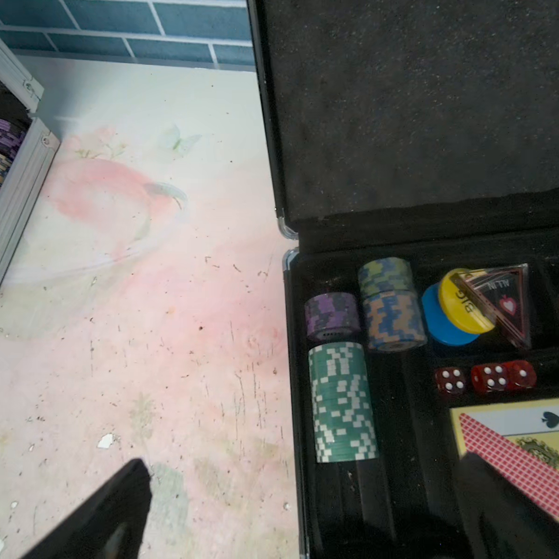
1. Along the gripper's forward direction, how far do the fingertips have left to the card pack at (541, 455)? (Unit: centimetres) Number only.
7.0
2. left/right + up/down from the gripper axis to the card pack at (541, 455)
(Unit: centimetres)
15.6 right; 9.0 down
